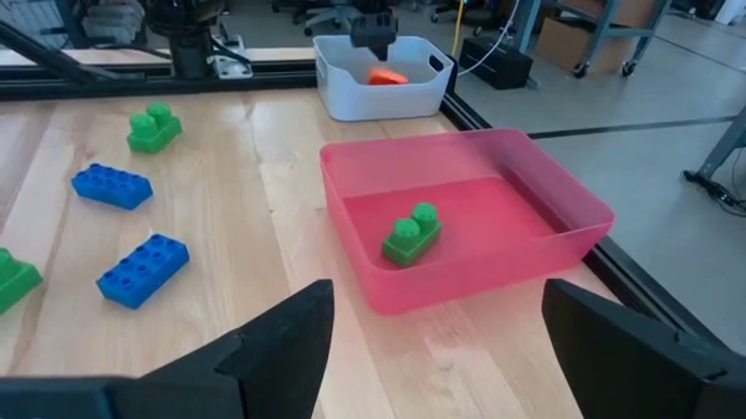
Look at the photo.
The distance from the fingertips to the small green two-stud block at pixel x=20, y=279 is 35.5cm.
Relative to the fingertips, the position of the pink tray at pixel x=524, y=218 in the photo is higher.
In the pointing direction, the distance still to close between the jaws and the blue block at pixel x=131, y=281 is 17.5cm.
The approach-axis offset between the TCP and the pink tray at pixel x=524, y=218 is 33.5cm.
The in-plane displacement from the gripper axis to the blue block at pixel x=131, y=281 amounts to 21.5cm to the left and 9.1cm down.
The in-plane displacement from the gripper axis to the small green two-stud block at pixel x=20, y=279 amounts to 29.7cm to the left and 8.8cm down.
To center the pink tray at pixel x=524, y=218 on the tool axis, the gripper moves 13.0cm to the right and 9.6cm down.
